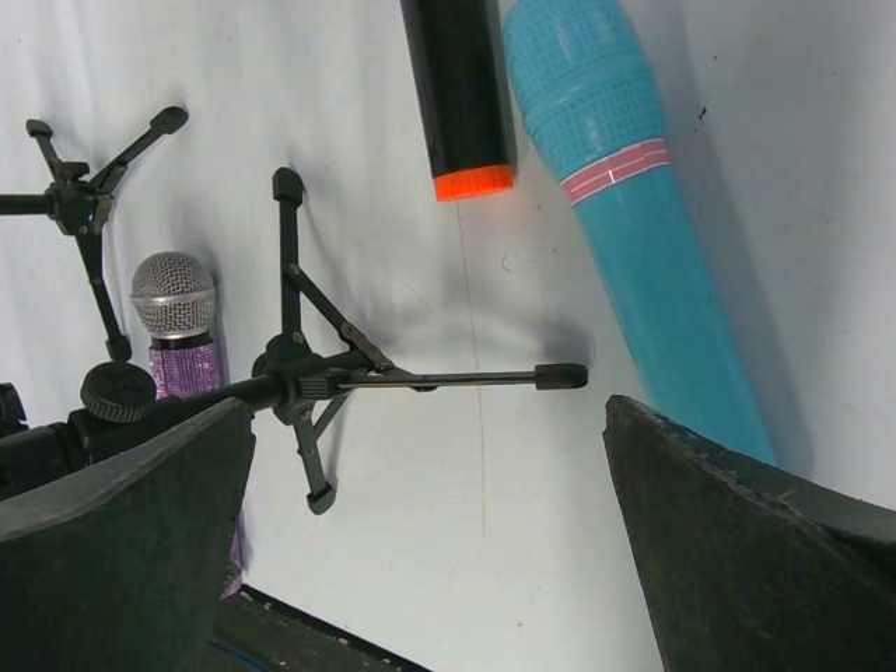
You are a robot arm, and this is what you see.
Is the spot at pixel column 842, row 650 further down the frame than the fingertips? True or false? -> true
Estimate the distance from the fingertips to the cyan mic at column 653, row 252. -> about 0.099 m
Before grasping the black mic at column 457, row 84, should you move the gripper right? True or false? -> true
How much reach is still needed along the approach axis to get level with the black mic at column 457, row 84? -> about 0.142 m
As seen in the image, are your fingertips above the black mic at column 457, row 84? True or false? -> false
